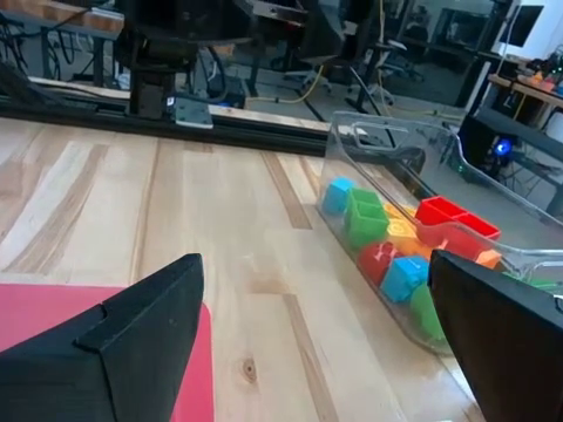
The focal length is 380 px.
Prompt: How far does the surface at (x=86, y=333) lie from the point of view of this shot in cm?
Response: 6.4 centimeters

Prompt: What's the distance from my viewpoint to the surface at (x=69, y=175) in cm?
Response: 38.8 centimeters

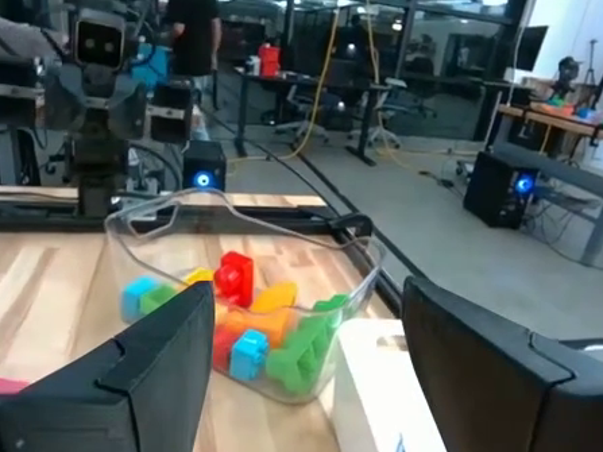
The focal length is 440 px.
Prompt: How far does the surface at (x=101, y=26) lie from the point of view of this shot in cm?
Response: 40.2 centimeters

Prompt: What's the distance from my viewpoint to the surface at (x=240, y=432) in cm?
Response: 34.5 centimeters

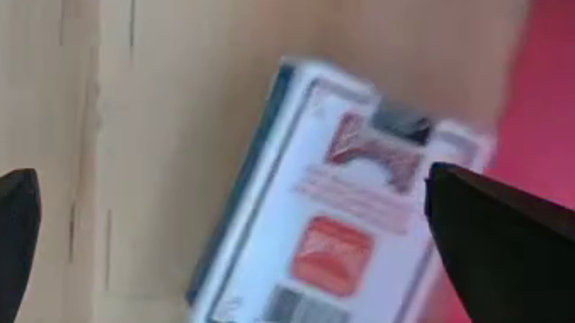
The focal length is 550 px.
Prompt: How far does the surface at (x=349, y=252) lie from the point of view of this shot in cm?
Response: 18.5 centimeters

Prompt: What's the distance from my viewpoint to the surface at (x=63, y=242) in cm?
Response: 18.6 centimeters

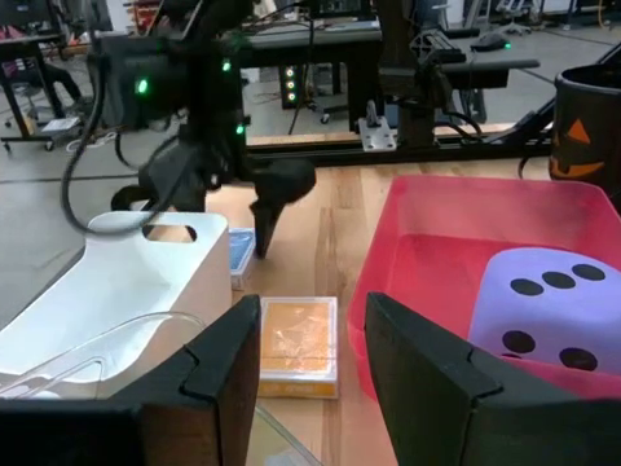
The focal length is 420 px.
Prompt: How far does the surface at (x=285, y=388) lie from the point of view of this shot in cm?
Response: 29.1 centimeters

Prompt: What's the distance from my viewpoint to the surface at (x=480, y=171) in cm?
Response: 61.7 centimeters

